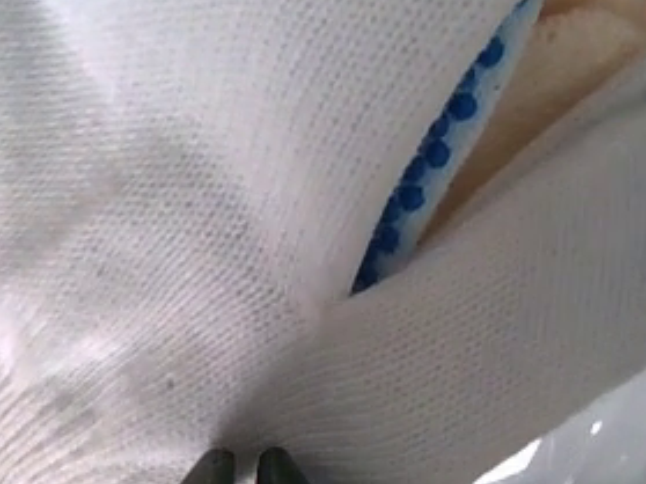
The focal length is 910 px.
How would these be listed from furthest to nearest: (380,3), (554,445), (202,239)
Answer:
(554,445)
(202,239)
(380,3)

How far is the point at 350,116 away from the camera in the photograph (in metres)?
0.112

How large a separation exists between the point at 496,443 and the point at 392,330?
23mm

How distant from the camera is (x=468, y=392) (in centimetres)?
12.6

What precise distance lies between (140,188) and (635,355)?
0.073 meters

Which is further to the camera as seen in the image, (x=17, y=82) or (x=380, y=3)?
(x=17, y=82)

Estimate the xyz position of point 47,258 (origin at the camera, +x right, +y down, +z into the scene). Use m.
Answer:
(-0.042, 0.003, 0.136)

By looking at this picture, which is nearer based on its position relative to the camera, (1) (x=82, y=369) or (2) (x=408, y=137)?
(2) (x=408, y=137)

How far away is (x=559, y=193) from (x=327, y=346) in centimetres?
3.7

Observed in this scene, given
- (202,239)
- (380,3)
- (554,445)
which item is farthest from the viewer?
(554,445)

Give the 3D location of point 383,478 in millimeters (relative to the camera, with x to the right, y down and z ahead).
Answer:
(9, 35, 133)

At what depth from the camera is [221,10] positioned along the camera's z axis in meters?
0.113

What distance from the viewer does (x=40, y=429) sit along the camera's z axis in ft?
0.476

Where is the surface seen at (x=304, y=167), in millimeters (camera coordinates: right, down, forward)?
(-3, -9, 117)

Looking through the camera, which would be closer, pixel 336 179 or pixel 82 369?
pixel 336 179

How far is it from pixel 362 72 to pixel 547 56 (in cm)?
2.5

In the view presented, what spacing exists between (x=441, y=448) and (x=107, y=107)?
0.068 metres

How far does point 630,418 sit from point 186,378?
0.080 m

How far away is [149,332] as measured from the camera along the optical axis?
0.439 ft

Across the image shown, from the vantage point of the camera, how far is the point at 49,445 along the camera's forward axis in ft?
0.475

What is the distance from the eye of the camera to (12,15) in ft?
0.428

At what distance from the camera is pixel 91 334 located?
0.137m

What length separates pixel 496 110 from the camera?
12.0 cm
